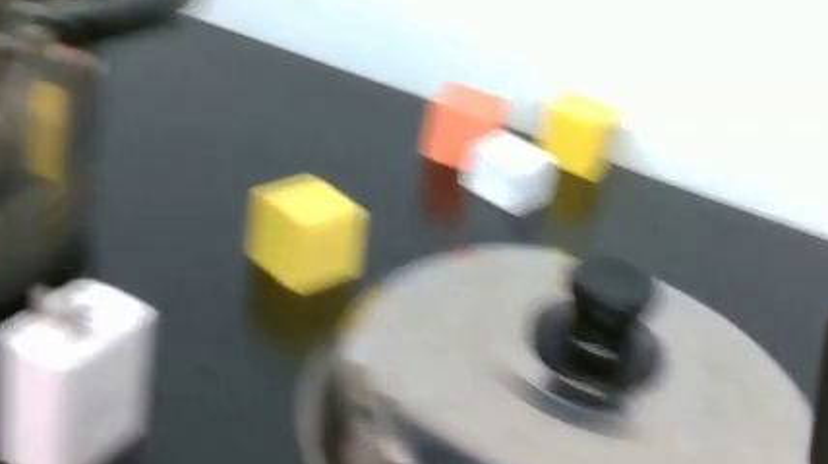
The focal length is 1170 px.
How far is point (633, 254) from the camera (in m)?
0.63
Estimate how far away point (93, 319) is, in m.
0.41
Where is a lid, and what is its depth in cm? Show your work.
Position in the image: (507, 377)
Edges: (331, 379), (788, 379)
Size in the image = 788 − 331 = 457 px
True size ≈ 18.6 cm
Depth = focal length × true size ÷ size in the image = 1170 × 18.6 ÷ 457 = 47.6 cm
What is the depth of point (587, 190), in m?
0.68
